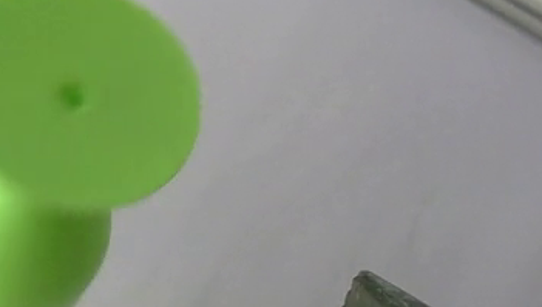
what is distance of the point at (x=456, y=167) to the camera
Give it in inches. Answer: Approximately 35 inches.
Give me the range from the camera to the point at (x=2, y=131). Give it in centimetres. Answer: About 18 centimetres.
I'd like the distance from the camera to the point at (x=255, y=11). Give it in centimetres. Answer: Depth: 87 centimetres.
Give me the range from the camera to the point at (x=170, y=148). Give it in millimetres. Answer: 192 millimetres, roughly.
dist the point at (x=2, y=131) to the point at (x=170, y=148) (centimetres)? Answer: I'd say 5 centimetres.
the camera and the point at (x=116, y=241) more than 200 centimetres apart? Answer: nope
